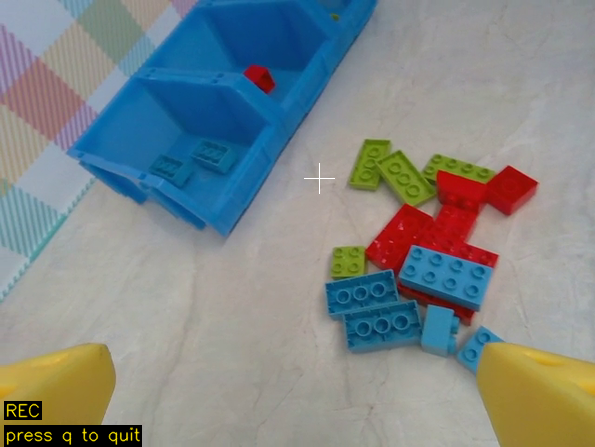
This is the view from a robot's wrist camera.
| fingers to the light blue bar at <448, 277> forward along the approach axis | 16.5 cm |
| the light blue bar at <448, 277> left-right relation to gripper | right |
